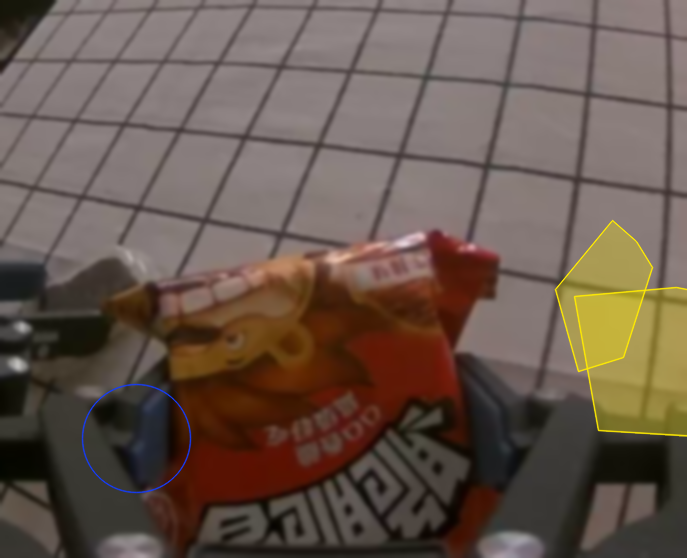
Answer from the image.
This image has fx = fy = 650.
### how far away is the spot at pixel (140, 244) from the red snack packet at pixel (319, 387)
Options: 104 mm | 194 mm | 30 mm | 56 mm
194 mm

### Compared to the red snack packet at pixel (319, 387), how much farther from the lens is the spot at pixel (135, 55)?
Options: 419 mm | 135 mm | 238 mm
238 mm

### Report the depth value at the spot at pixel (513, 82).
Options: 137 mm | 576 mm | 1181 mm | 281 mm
281 mm

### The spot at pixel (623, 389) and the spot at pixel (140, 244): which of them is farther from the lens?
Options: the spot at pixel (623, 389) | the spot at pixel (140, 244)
the spot at pixel (140, 244)

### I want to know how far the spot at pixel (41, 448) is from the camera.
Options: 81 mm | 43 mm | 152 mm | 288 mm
81 mm

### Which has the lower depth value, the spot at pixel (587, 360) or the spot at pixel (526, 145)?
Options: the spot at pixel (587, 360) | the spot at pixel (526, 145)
the spot at pixel (587, 360)

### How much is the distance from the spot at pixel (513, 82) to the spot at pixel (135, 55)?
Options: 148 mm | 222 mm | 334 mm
222 mm

